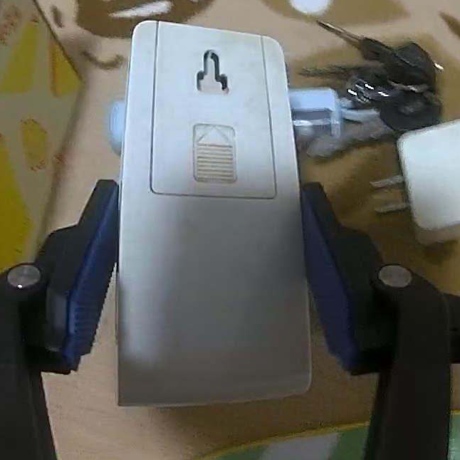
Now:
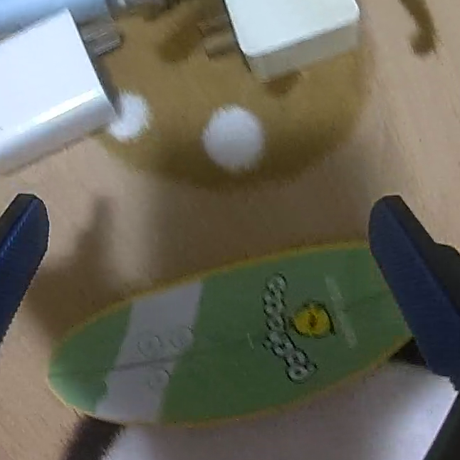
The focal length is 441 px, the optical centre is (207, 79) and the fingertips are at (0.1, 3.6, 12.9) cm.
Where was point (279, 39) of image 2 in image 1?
[452, 215]
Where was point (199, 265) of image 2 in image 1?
[338, 417]
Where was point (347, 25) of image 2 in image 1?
out of view
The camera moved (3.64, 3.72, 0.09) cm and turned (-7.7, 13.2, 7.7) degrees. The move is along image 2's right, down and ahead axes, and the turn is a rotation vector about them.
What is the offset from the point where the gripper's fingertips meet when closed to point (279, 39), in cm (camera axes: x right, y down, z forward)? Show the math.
Match in image 1: (452, 215)
Lens distortion: too large to triangulate
Estimated depth ≈ 17.2 cm
Right of the camera = (x - centre x) · depth / focal length = (279 - 207) · 17.2 / 441 = 2.8 cm
Down from the camera = (y - centre y) · depth / focal length = (39 - 79) · 17.2 / 441 = -1.6 cm
Offset = (right, down, depth) - fingertips = (2.8, -1.6, 17.2) - (0.1, 3.6, 12.9) = (2.7, -5.2, 4.3) cm
Between the fingers? no
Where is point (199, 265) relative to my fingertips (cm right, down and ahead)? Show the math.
Match in image 1: (338, 417)
Lens distortion: too large to triangulate
Estimated depth ≈ 15.2 cm
Right of the camera ≈ -0.3 cm
Down from the camera ≈ 6.9 cm
Offset = (right, down, depth) - fingertips = (-0.3, 6.9, 15.2) - (0.1, 3.6, 12.9) = (-0.4, 3.3, 2.3) cm
Between the fingers? no
